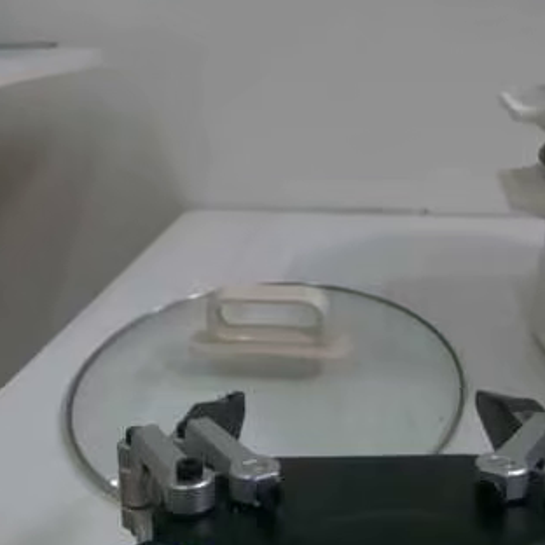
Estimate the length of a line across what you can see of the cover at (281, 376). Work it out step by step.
Actual size ≈ 28.8 cm
Endpoints: (64, 408), (454, 351)
Apparent size = sqrt((454 - 64)^2 + (408 - 351)^2) = 394 px
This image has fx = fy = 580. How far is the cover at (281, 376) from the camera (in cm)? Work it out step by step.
Depth = focal length * actual size / apparent size = 580 * 28.8 / 394 = 42.4 cm
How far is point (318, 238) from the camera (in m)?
0.684
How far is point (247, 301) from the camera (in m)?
0.405
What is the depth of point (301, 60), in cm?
69.0
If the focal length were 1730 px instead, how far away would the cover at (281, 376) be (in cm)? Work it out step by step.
Depth = focal length * actual size / apparent size = 1730 * 28.8 / 394 = 126.5 cm
